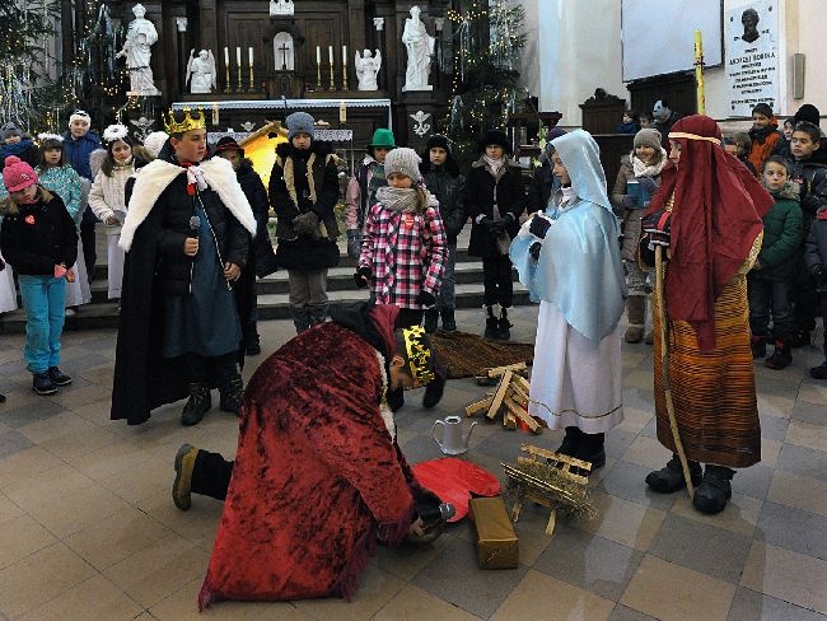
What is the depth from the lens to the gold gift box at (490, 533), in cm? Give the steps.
Opposite edges: (488, 497), (501, 570)
Physical size parallel to the image plane: about 30.1 cm
Apparent size = sqrt((501 - 488)^2 + (570 - 497)^2) = 74 px
Focal length: about 710 px
Distance = focal length * physical size / apparent size = 710 * 30.1 / 74 = 288.8 cm
